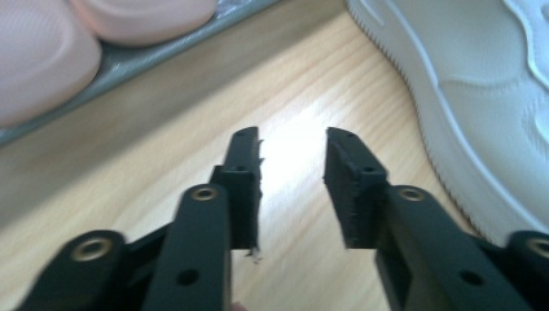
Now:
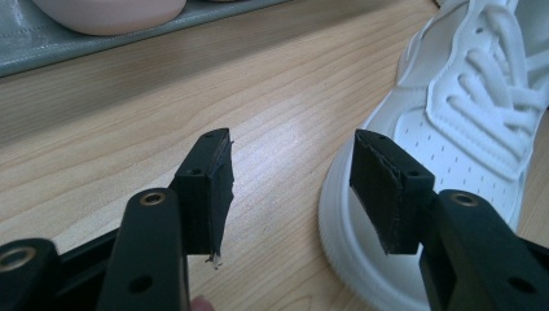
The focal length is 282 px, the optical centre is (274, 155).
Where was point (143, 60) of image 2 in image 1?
[58, 145]
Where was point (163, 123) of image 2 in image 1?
[82, 231]
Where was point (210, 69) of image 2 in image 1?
[144, 138]
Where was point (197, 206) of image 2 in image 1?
on the gripper
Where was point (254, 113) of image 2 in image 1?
hidden
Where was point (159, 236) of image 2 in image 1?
on the gripper
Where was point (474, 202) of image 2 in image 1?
on the gripper
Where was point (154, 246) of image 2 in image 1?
on the gripper
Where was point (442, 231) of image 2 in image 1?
on the gripper
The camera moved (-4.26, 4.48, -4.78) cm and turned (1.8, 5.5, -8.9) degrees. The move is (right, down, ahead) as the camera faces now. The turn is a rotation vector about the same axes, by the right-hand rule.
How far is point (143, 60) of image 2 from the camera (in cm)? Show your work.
Same point in image 1: (58, 145)
Lens distortion: small
With the camera's turn undone = (58, 145) rotated by (-1.8, -5.5, 8.9) degrees = (16, 115)
Disparity in x = 16 − 143 = -127 px
Pixels from centre = 16 − 274 = -258 px
Depth = (focal length × move right − pixels from centre × move ahead) ÷ disparity = (282 × (-4.26) − (-258) × (-4.78)) ÷ (-127) = (-1201.32 − 1233.24) ÷ (-127) = -2434.56 ÷ (-127) = 19.2 cm
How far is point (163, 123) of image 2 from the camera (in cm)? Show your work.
Same point in image 1: (82, 231)
Lens distortion: small
With the camera's turn undone = (82, 231) rotated by (-1.8, -5.5, 8.9) degrees = (26, 211)
Disparity in x = 26 − 163 = -137 px
Pixels from centre = 26 − 274 = -248 px
Depth = (focal length × move right − pixels from centre × move ahead) ÷ disparity = (282 × (-4.26) − (-248) × (-4.78)) ÷ (-137) = (-1201.32 − 1185.44) ÷ (-137) = -2386.76 ÷ (-137) = 17.4 cm
